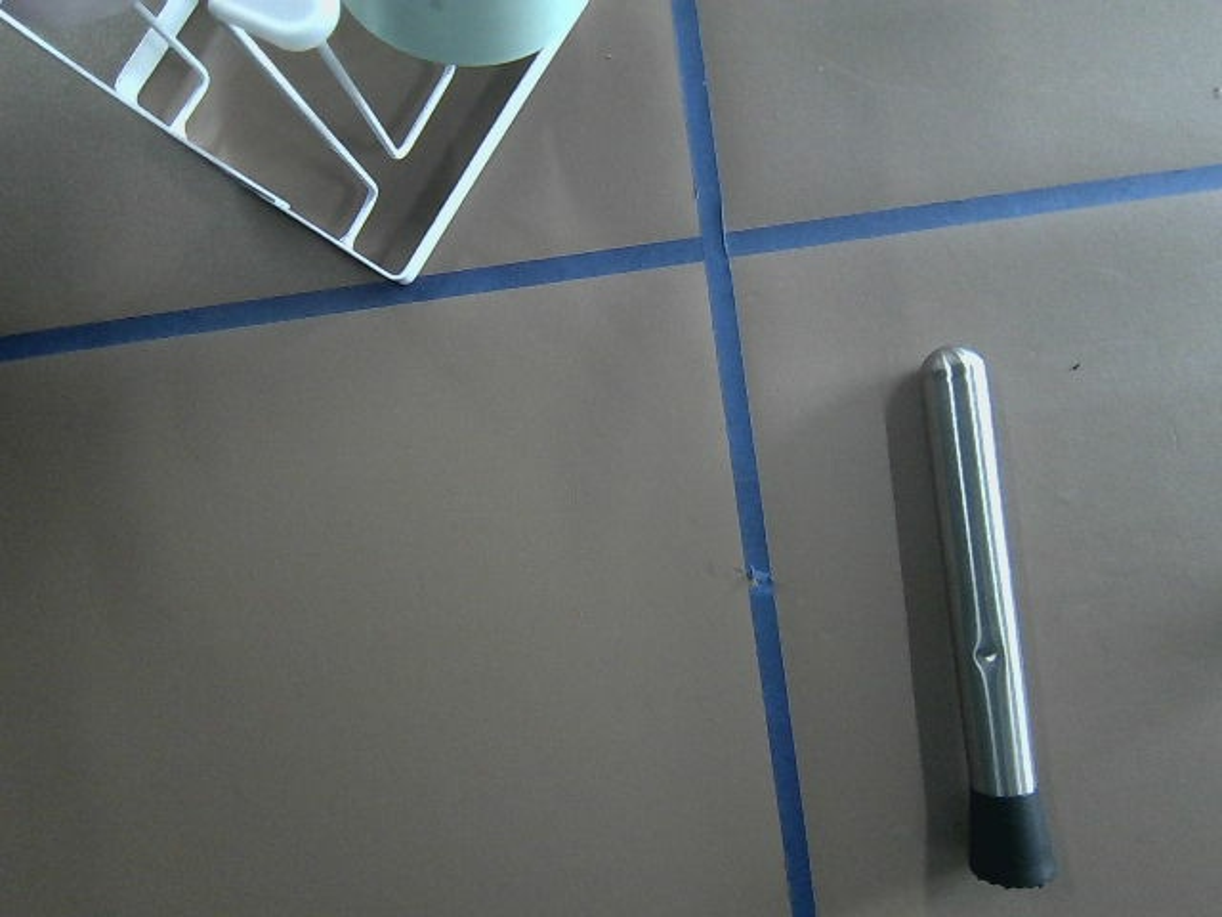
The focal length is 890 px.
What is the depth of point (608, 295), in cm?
35.2
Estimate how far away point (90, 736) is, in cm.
35.8
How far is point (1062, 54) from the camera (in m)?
0.348
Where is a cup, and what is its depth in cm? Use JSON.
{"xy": [468, 33], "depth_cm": 24.6}
